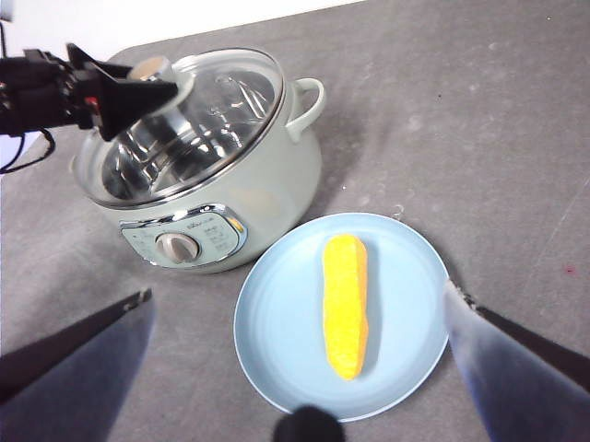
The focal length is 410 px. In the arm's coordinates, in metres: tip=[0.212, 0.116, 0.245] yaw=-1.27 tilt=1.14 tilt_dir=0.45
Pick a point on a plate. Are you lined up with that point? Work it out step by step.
Plate: at (277, 321)
Going straight down, the gripper lands: below the image
Error right in the image ≈ -0.097 m
Error up in the image ≈ 0.131 m
Image right, in the arm's axes = (cos(yaw), sin(yaw)) = (cos(-1.27), sin(-1.27)) = (0.296, -0.955)
Image up, in the arm's axes = (-sin(yaw), cos(yaw)) = (0.955, 0.296)
Move = error right * image right + error up * image up = -0.097 * (0.296, -0.955) + 0.131 * (0.955, 0.296) = (0.096, 0.131) m
Target = tip + move = (0.212, 0.116) + (0.096, 0.131) = (0.308, 0.247) m
Distance to move = sqrt(0.096^2 + 0.131^2) = 0.162 m
Lined up (within 0.02 m)? 0.162 >= 0.02, so no
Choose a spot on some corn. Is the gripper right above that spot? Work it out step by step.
Corn: at (345, 252)
Going straight down, the gripper lands: below the image
Error right in the image ≈ -0.017 m
Error up in the image ≈ 0.167 m
Image right, in the arm's axes = (cos(yaw), sin(yaw)) = (cos(-1.27), sin(-1.27)) = (0.296, -0.955)
Image up, in the arm's axes = (-sin(yaw), cos(yaw)) = (0.955, 0.296)
Move = error right * image right + error up * image up = -0.017 * (0.296, -0.955) + 0.167 * (0.955, 0.296) = (0.154, 0.066) m
Target = tip + move = (0.212, 0.116) + (0.154, 0.066) = (0.366, 0.182) m
Distance to move = sqrt(0.154^2 + 0.066^2) = 0.168 m
Lined up (within 0.02 m)? 0.168 >= 0.02, so no
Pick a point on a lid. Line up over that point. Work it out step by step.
Lid: at (222, 110)
Going straight down, the gripper lands: below the image
Error right in the image ≈ -0.151 m
Error up in the image ≈ 0.392 m
Image right, in the arm's axes = (cos(yaw), sin(yaw)) = (cos(-1.27), sin(-1.27)) = (0.296, -0.955)
Image up, in the arm's axes = (-sin(yaw), cos(yaw)) = (0.955, 0.296)
Move = error right * image right + error up * image up = -0.151 * (0.296, -0.955) + 0.392 * (0.955, 0.296) = (0.330, 0.260) m
Target = tip + move = (0.212, 0.116) + (0.330, 0.260) = (0.542, 0.376) m
Distance to move = sqrt(0.330^2 + 0.260^2) = 0.420 m
Lined up before the move (within 0.02 m)? 0.420 >= 0.02, so no
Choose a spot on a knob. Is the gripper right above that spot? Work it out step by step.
Knob: at (179, 248)
Going straight down, the gripper lands: below the image
Error right in the image ≈ -0.167 m
Error up in the image ≈ 0.174 m
Image right, in the arm's axes = (cos(yaw), sin(yaw)) = (cos(-1.27), sin(-1.27)) = (0.296, -0.955)
Image up, in the arm's axes = (-sin(yaw), cos(yaw)) = (0.955, 0.296)
Move = error right * image right + error up * image up = -0.167 * (0.296, -0.955) + 0.174 * (0.955, 0.296) = (0.117, 0.211) m
Target = tip + move = (0.212, 0.116) + (0.117, 0.211) = (0.329, 0.327) m
Distance to move = sqrt(0.117^2 + 0.211^2) = 0.241 m
Lined up (within 0.02 m)? 0.241 >= 0.02, so no
